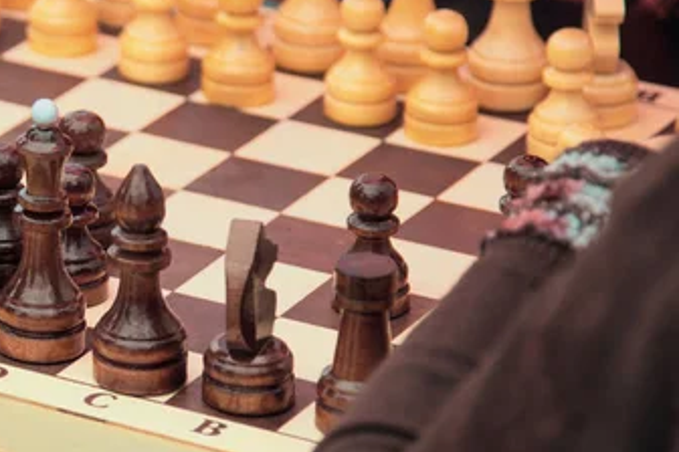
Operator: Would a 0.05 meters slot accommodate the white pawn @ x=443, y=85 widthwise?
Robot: yes
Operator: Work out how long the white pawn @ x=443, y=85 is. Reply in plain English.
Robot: close to 0.06 meters
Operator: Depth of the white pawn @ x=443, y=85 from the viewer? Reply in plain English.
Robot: 1.25 meters.
